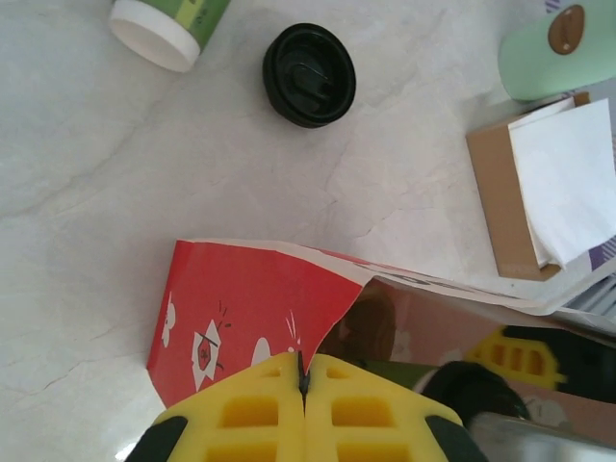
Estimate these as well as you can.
From the lens, the point at x=118, y=288 is about twenty-nine centimetres away.
From the lens, the point at x=599, y=115 is about fifty-four centimetres away.
Depth-wise, the point at x=557, y=239 exceeds the point at x=82, y=309 by twenty-three centimetres.
Relative to the camera, the point at x=601, y=293 is deeper than the point at x=73, y=140 by forty centimetres.
The camera sees the point at x=226, y=205 at a depth of thirty-four centimetres.
The actual distance between the point at x=226, y=205 and the point at x=557, y=239 is close to forty-six centimetres.
